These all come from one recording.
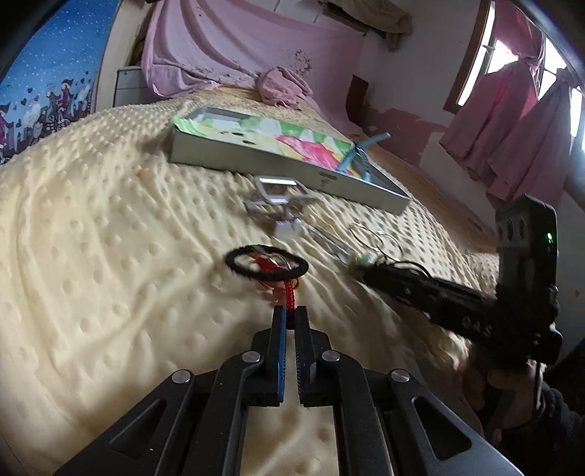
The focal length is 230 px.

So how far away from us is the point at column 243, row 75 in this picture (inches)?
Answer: 42.1
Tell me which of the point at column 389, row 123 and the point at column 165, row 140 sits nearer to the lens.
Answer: point at column 165, row 140
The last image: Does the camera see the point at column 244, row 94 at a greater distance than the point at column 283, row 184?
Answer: yes
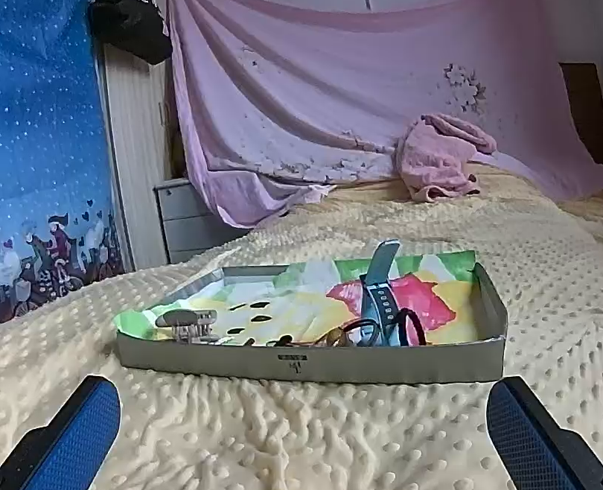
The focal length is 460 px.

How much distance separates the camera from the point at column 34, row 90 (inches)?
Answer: 41.1
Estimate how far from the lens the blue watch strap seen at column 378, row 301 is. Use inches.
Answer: 14.3
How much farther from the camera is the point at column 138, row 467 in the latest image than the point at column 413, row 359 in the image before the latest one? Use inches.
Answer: 5.1
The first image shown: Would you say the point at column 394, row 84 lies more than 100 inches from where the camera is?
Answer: no
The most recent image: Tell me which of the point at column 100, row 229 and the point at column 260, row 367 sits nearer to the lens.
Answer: point at column 260, row 367
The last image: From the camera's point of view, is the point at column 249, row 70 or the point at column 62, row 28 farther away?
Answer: point at column 249, row 70
